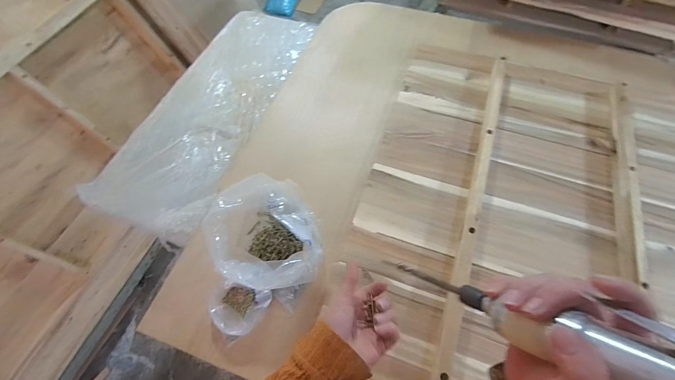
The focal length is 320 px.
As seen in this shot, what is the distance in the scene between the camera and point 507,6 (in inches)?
38.25

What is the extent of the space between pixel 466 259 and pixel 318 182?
33.6 centimetres

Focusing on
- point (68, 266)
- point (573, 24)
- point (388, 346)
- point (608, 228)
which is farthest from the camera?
point (68, 266)

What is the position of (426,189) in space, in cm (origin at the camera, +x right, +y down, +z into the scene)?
(18.6, -0.2, 65.8)

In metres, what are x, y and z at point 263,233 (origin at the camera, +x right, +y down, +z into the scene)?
(-0.149, 0.087, 0.632)

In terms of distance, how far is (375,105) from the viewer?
30.83 inches

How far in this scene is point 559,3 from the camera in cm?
91.5

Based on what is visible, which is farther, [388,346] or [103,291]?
[103,291]

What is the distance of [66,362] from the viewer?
106.5 centimetres

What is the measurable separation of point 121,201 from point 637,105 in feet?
4.053

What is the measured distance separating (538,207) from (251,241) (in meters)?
0.592

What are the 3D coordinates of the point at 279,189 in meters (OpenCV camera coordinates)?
(-0.099, -0.001, 0.537)

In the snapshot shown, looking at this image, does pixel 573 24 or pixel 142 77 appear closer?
pixel 573 24

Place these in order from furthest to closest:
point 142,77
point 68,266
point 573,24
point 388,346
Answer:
point 142,77 → point 68,266 → point 573,24 → point 388,346

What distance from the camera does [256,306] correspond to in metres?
0.555

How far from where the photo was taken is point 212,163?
0.793 m

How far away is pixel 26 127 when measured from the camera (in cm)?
101.4

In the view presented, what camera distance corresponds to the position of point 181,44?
53.07 inches

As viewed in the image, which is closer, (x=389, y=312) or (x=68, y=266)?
(x=389, y=312)

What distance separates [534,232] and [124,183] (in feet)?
2.997

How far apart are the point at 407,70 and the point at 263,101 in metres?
0.402

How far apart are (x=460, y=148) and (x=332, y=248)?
1.192 feet

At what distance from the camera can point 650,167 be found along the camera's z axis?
670mm
